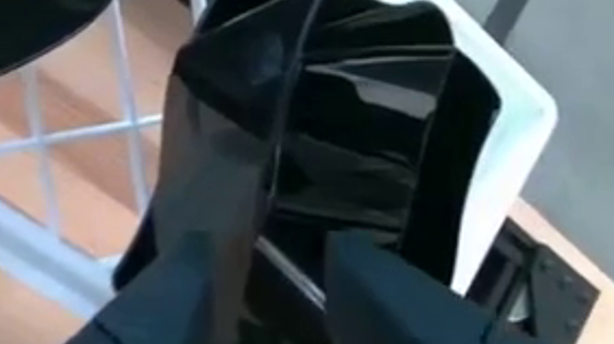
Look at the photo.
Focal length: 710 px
- Let me know whether the spot at pixel [38, 238] is farther from the camera than 10 centimeters.
- yes
- Checking: how far is the spot at pixel [203, 262] from my camera right now? Answer in a sentence.
- It's 9.1 centimeters away.
- Camera-to-spot at pixel [86, 286] range? Answer in a sentence.
- I'd say 17.2 centimeters.
- Tell me how far into the scene the spot at pixel [168, 284] sits, measured from the camera. Tell me briefly.
- 8.3 centimeters.
- In terms of depth, which comes first from the camera: the spot at pixel [68, 279] or the spot at pixel [586, 155]? Tell me briefly.
- The spot at pixel [68, 279].
- Tell me the distance from the viewpoint to the spot at pixel [164, 42]. Tell me briefly.
- Estimated at 33.7 centimeters.
